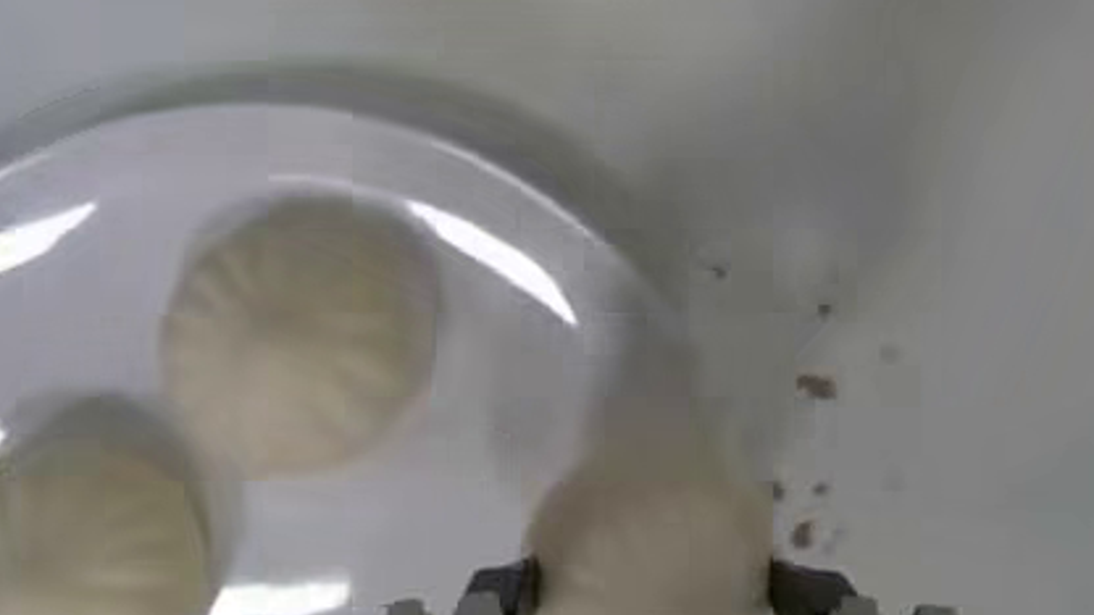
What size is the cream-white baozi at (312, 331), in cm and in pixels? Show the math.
Real span ≈ 10.7 cm
Edge pixels: (180, 417), (425, 259)
Apparent span = sqrt((425 - 180)^2 + (417 - 259)^2) = 292 px
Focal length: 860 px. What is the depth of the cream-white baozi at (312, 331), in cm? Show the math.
Depth = focal length * real span / apparent span = 860 * 10.7 / 292 = 31.5 cm
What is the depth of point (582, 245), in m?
0.335
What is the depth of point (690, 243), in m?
0.358
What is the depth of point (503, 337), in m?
0.328
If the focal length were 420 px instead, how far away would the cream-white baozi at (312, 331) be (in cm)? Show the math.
Depth = focal length * real span / apparent span = 420 * 10.7 / 292 = 15.4 cm
